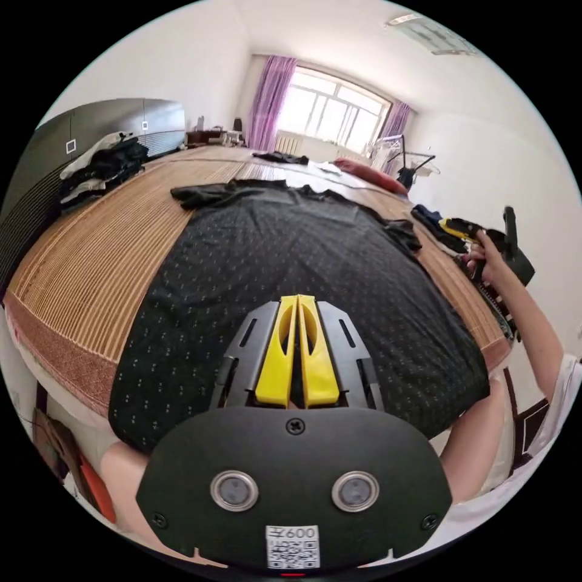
From where the camera sits, does the point at x=242, y=240 lie nearer than the point at x=211, y=208? Return a boolean. -> True
Does the point at x=240, y=277 lie beyond 32 cm of the camera? Return a boolean. -> False
In terms of distance to the camera, which is greater: the point at x=174, y=196 or the point at x=178, y=259? Reply in plain English. -> Comparing the point at x=178, y=259 and the point at x=174, y=196, the more distant object is the point at x=174, y=196.
